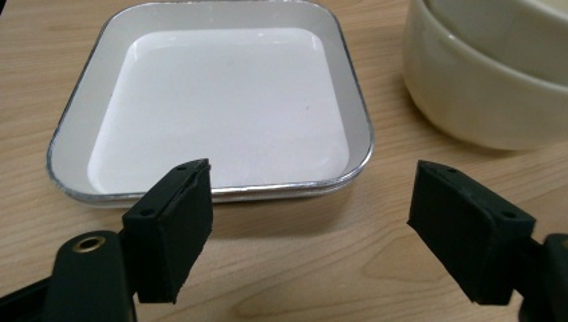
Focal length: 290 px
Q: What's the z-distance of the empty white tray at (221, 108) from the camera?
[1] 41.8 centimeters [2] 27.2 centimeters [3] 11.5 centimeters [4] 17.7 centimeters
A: [4]
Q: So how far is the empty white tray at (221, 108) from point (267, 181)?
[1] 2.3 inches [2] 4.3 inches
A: [1]
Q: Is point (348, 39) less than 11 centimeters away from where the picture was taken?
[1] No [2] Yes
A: [1]
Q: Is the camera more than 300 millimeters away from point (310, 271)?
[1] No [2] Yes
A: [1]
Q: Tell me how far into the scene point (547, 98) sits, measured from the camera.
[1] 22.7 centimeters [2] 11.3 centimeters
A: [2]
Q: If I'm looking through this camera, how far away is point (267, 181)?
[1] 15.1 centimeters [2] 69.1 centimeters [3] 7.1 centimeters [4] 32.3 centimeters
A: [1]
